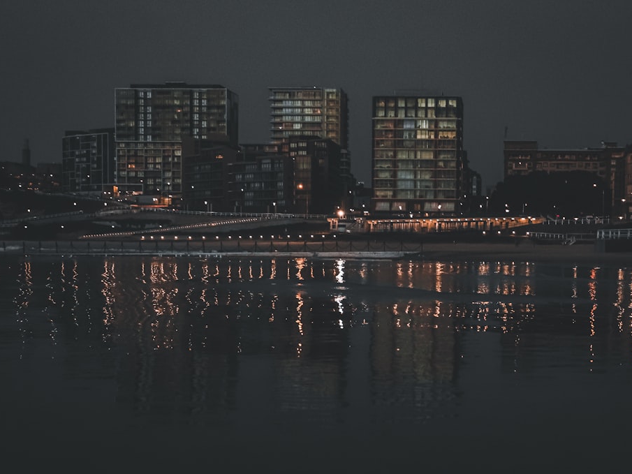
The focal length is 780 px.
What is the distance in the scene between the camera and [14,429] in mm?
14664

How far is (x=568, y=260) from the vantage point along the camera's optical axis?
6976cm

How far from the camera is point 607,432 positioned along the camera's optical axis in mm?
14561

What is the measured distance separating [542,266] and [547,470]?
173 feet

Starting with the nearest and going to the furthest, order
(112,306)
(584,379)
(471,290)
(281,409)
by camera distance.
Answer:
(281,409) < (584,379) < (112,306) < (471,290)

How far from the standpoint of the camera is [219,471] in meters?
12.4

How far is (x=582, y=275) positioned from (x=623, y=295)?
14.6 metres

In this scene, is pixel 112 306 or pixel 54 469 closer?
pixel 54 469

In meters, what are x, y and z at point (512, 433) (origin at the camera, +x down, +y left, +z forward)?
(3.63, -3.62, 14.41)

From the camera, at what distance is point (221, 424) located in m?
14.8

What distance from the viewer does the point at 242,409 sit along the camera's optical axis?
15.9 meters

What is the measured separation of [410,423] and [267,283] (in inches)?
1274

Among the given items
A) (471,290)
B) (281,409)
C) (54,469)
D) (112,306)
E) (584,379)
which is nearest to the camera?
(54,469)

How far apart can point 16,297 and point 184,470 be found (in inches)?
1133

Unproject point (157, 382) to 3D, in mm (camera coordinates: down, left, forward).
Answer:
(3413, 3725, 18278)

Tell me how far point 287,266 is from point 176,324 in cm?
3710

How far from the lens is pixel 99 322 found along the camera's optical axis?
28735 millimetres

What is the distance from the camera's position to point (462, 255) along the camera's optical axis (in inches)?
3143

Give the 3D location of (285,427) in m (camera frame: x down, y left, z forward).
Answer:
(3.56, 0.56, 14.56)

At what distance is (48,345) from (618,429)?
1636 centimetres

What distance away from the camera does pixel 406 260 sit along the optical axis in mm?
74502

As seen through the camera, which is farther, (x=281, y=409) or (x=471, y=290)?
(x=471, y=290)

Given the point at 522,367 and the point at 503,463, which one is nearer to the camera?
the point at 503,463
